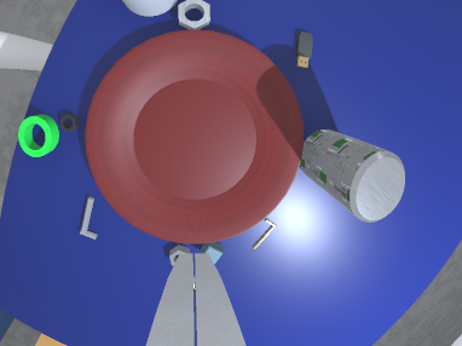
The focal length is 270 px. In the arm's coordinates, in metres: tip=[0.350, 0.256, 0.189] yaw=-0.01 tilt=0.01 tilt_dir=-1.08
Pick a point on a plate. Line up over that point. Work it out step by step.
Plate: pixel (194, 137)
Where the gripper would land: (191, 146)
Gap right in the image ≈ 0.004 m
Gap up in the image ≈ 0.010 m
Image right, in the arm's axes = (cos(yaw), sin(yaw)) = (cos(-0.01), sin(-0.01)) = (1.000, -0.010)
Image up, in the arm's axes = (-sin(yaw), cos(yaw)) = (0.010, 1.000)
Move = gap right × image right + gap up × image up = 0.004 × (1.000, -0.010) + 0.010 × (0.010, 1.000) = (0.004, 0.010) m
Target = tip + move = (0.350, 0.256) + (0.004, 0.010) = (0.354, 0.266) m
Length of the move = √(0.004² + 0.010²) = 0.011 m
Lined up to begin with (within 0.02 m)? 0.011 < 0.02, so yes
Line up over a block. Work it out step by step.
Block: pixel (213, 251)
Where the gripper would land: (191, 146)
Gap right in the image ≈ 0.025 m
Gap up in the image ≈ -0.127 m
Image right, in the arm's axes = (cos(yaw), sin(yaw)) = (cos(-0.01), sin(-0.01)) = (1.000, -0.010)
Image up, in the arm's axes = (-sin(yaw), cos(yaw)) = (0.010, 1.000)
Move = gap right × image right + gap up × image up = 0.025 × (1.000, -0.010) + (-0.127) × (0.010, 1.000) = (0.024, -0.127) m
Target = tip + move = (0.350, 0.256) + (0.024, -0.127) = (0.374, 0.129) m
Length of the move = √(0.024² + (-0.127)²) = 0.129 m
Lined up to begin with (within 0.02 m)? 0.129 ≥ 0.02, so no
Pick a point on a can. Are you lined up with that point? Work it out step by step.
Can: pixel (354, 173)
Where the gripper would land: (191, 146)
Gap right in the image ≈ 0.132 m
Gap up in the image ≈ 0.002 m
Image right, in the arm's axes = (cos(yaw), sin(yaw)) = (cos(-0.01), sin(-0.01)) = (1.000, -0.010)
Image up, in the arm's axes = (-sin(yaw), cos(yaw)) = (0.010, 1.000)
Move = gap right × image right + gap up × image up = 0.132 × (1.000, -0.010) + 0.002 × (0.010, 1.000) = (0.132, 0.001) m
Target = tip + move = (0.350, 0.256) + (0.132, 0.001) = (0.482, 0.257) m
Length of the move = √(0.132² + 0.001²) = 0.132 m
Lined up (within 0.02 m)? 0.132 ≥ 0.02, so no
